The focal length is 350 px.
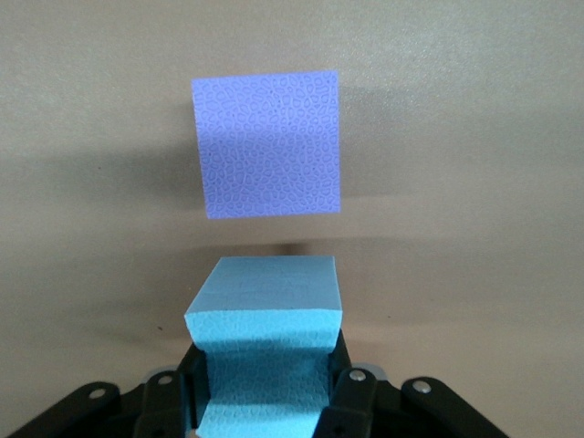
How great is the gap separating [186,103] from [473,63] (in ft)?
0.53

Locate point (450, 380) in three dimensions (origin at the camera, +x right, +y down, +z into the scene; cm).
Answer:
(11.3, 11.7, 25.4)

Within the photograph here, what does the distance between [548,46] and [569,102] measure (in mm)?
34

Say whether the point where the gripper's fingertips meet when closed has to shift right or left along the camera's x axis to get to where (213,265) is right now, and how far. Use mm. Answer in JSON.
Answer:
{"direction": "left", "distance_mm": 42}

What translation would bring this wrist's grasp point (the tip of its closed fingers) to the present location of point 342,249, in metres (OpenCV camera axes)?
(0.042, -0.041, 0.062)

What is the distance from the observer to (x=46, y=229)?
223mm

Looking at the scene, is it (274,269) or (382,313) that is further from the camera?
(382,313)

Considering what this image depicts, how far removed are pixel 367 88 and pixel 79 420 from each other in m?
0.19

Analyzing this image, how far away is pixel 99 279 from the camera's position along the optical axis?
23.3 centimetres

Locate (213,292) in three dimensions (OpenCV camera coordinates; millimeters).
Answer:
(-32, 29, 142)

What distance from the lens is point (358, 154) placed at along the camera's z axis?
0.21 m

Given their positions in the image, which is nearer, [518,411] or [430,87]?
[430,87]

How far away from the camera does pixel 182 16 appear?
0.19 metres

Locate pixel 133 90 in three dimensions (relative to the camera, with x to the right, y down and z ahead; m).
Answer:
(-0.091, -0.074, 0.199)

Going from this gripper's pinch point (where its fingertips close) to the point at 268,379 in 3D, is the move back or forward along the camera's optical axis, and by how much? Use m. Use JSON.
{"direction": "back", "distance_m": 0.028}

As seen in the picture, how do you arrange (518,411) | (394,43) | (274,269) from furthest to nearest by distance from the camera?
1. (518,411)
2. (394,43)
3. (274,269)

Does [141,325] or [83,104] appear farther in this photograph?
[141,325]

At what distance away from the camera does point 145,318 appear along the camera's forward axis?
0.792ft

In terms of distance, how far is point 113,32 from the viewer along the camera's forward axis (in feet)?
0.63

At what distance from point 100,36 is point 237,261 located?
0.477 ft

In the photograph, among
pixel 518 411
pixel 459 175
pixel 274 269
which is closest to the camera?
pixel 274 269

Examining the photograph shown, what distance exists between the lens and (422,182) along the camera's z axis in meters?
0.21

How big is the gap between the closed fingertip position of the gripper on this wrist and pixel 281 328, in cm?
4.0

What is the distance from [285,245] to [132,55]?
14.0 centimetres

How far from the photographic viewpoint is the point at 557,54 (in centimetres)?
19.3

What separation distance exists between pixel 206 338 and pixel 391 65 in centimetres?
16.9

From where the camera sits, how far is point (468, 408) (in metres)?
0.10
